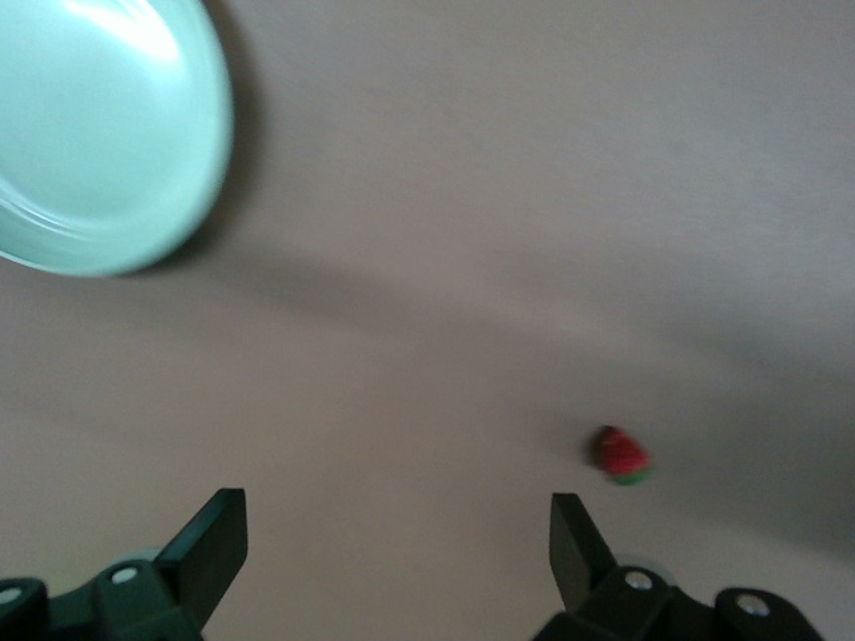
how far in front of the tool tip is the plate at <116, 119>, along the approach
Approx. 14.1 cm.
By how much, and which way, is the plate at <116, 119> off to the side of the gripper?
Roughly 16.8 cm to the left for the plate at <116, 119>.
